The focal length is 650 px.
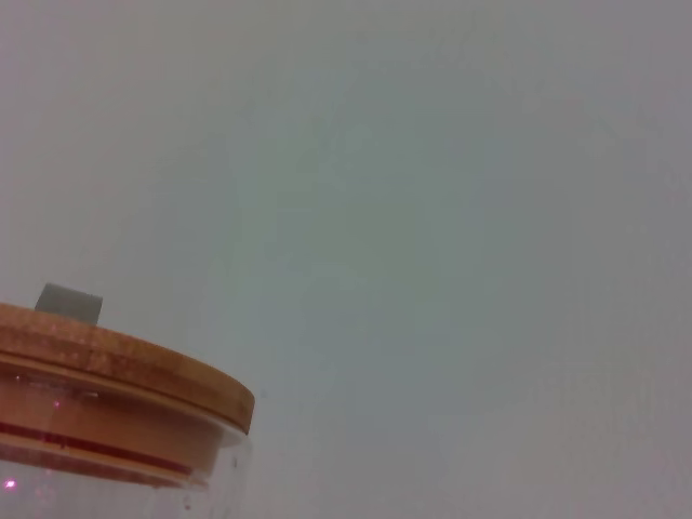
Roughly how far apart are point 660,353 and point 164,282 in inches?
11.45

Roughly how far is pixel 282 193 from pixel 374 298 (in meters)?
0.095

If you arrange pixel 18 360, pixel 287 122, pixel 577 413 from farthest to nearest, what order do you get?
pixel 287 122, pixel 577 413, pixel 18 360

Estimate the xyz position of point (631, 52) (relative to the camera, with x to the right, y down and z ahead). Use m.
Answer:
(0.175, -0.132, 0.414)

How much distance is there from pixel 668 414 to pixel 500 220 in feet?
0.455

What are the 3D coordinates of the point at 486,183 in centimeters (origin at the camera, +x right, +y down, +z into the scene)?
(8.2, -4.9, 40.5)

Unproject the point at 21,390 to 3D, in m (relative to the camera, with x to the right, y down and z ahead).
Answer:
(-0.089, 0.034, 0.177)

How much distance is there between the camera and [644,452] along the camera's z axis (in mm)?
337

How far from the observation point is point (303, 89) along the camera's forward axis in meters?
0.450

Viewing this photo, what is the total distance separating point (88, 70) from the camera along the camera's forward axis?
464 mm

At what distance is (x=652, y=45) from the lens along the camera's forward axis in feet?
1.352

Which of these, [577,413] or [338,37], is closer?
[577,413]

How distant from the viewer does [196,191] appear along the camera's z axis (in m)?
0.433

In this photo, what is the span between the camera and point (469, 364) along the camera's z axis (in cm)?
36.8

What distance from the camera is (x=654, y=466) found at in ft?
1.095

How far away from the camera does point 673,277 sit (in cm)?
36.6

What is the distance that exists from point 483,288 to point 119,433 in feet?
0.797

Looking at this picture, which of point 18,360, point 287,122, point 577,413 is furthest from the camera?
point 287,122

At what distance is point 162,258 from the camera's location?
418 mm

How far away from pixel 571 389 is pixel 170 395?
236mm

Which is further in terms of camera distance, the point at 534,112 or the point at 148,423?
the point at 534,112

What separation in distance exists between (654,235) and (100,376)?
1.027ft
